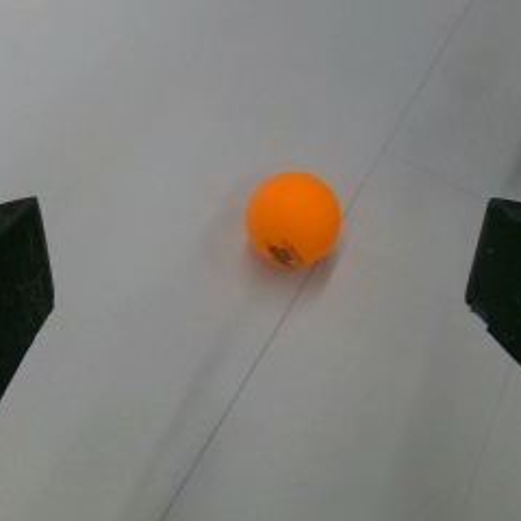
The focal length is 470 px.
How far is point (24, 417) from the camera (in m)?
0.177
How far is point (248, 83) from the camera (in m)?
0.268
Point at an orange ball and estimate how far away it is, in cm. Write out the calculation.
Location: (291, 211)
Edges: (246, 219), (339, 219)
Apparent size = 339 - 246 = 93 px
Real size ≈ 3.8 cm
Depth = focal length * real size / apparent size = 470 * 3.8 / 93 = 19.2 cm
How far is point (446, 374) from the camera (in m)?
0.195
